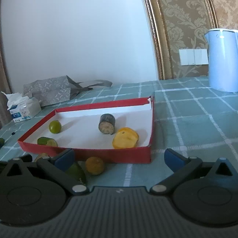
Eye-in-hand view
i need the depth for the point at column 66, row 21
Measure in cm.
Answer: 68.4 centimeters
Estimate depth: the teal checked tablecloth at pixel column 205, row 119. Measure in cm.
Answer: 26.8 centimeters
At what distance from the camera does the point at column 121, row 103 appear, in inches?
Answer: 14.6 inches
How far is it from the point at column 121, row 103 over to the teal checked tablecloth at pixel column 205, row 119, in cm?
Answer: 22.2 centimeters
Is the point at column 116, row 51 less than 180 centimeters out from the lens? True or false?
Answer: true
